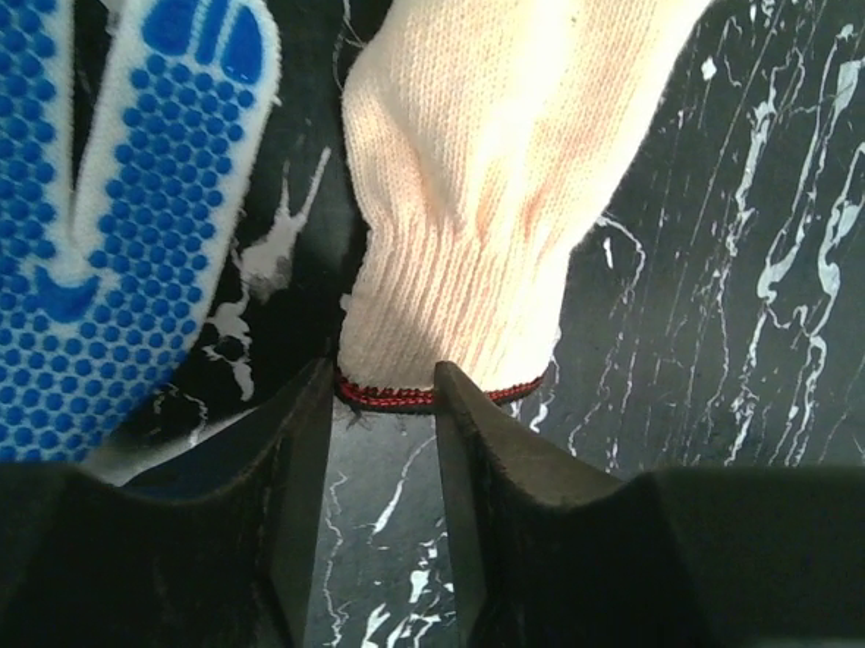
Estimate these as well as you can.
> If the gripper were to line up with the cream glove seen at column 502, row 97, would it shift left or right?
right
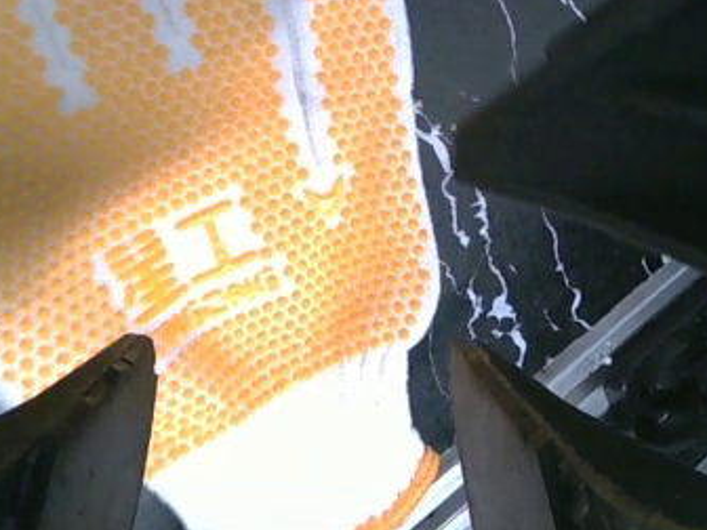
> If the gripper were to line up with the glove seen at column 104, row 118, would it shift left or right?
left
